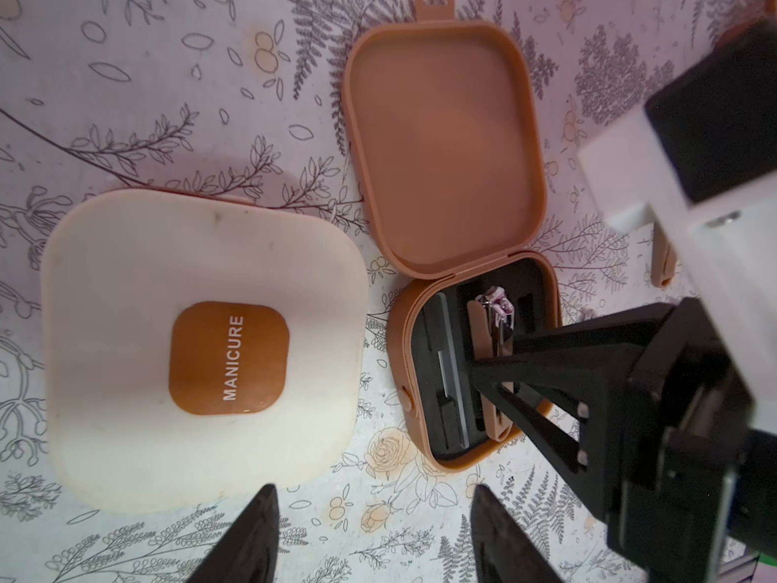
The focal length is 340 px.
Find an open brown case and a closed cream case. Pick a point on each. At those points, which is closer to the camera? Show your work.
Open brown case: at (431, 390), depth ≈ 17.4 cm
Closed cream case: at (202, 353), depth ≈ 11.7 cm
Depths: 11.7 < 17.4
Closer: closed cream case
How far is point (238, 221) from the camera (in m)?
0.12
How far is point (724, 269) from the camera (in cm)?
7.6
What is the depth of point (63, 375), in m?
0.10
